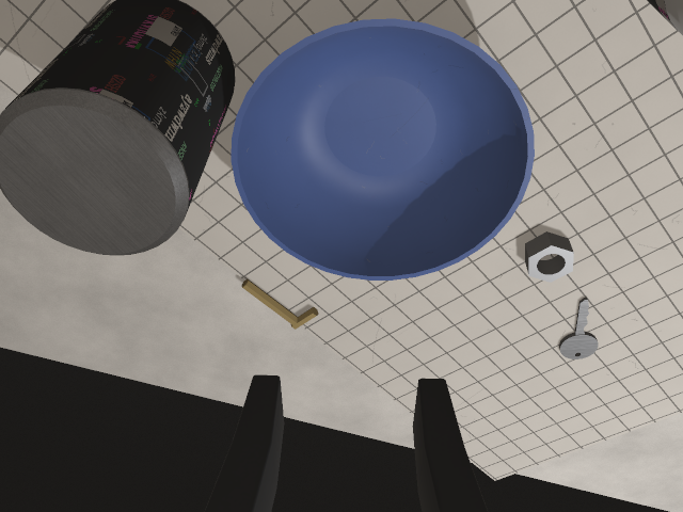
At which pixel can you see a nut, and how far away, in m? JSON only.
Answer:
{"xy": [552, 265], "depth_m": 0.383}

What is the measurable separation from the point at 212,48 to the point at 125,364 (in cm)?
27.9

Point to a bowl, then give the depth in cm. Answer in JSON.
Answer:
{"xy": [382, 149], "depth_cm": 33.8}

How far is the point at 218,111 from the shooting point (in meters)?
0.280

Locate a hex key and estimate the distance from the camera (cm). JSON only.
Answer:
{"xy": [279, 306], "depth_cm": 41.8}

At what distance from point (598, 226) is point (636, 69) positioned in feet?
0.319

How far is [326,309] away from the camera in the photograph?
42.4 cm

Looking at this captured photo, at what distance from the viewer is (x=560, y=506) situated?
1.972 meters

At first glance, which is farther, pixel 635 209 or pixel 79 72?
pixel 635 209

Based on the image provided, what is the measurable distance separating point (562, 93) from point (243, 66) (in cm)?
16.2

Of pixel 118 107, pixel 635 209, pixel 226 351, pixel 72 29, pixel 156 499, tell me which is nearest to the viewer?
pixel 118 107

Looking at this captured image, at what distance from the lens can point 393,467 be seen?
187.1 cm

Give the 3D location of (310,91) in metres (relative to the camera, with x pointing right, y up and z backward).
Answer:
(-0.016, 0.083, -0.314)

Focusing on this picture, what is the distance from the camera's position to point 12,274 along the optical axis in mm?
419

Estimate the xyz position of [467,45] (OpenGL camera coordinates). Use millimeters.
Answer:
(52, 87, -259)

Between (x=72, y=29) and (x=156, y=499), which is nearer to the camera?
(x=72, y=29)

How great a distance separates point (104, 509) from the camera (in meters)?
2.114

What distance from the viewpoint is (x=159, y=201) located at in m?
0.235

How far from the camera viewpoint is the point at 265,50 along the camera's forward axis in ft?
1.015

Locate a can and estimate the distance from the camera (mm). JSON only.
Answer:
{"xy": [116, 128], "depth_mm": 216}

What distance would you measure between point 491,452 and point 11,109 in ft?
1.469
